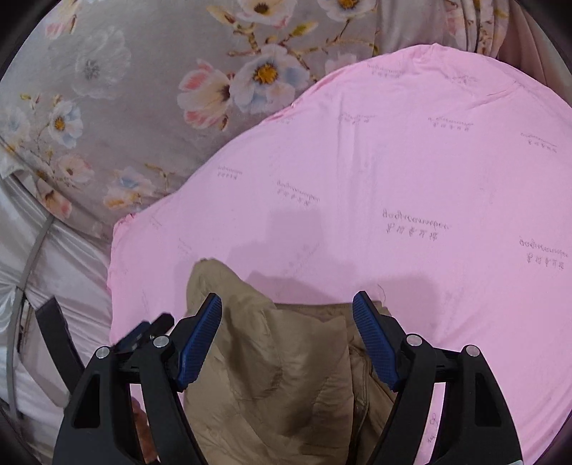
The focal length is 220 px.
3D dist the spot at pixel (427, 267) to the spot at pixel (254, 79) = 58 cm.
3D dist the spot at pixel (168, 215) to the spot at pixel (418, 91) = 82 cm.
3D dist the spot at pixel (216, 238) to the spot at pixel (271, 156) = 23 cm.
